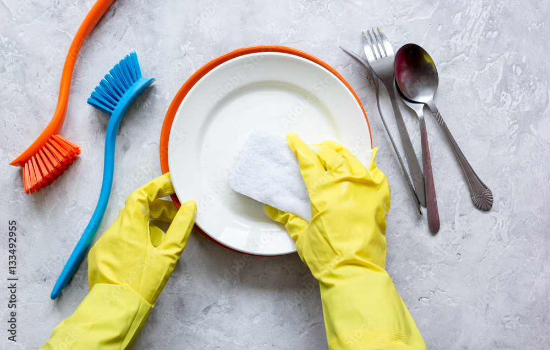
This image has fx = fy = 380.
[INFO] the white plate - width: 20.7 centimeters
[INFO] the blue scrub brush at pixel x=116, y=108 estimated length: 27.4 centimeters
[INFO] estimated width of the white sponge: 6.2 centimeters
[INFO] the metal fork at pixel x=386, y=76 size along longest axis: 20.2 centimeters
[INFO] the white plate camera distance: 40.3 centimeters
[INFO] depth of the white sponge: 38.0 centimeters
